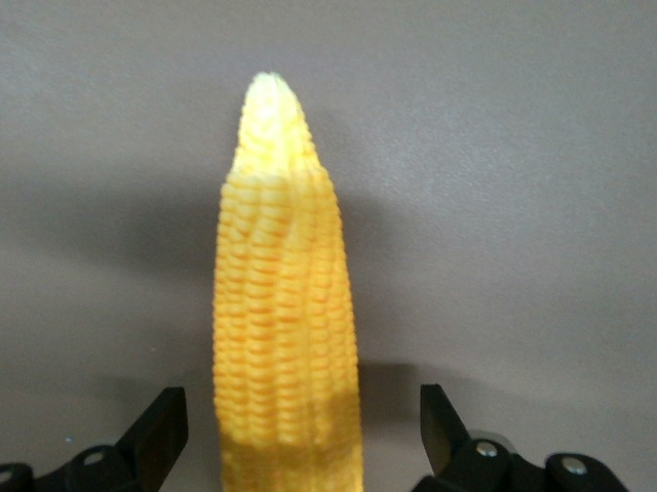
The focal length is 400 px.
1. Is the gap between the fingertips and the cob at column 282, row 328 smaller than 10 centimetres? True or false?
True.
